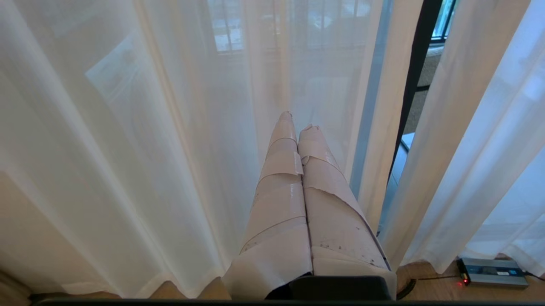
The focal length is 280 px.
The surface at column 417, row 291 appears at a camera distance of 103cm.
